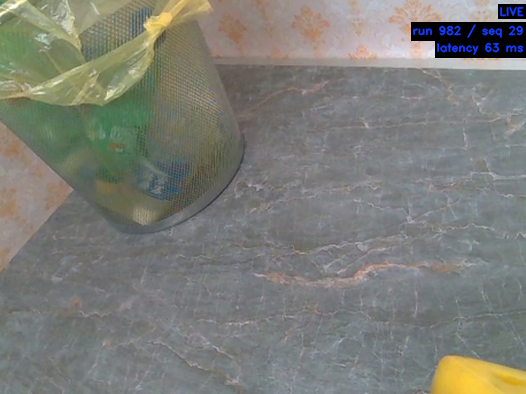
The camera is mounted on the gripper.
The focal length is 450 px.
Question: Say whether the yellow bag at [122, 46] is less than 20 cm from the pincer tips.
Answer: No.

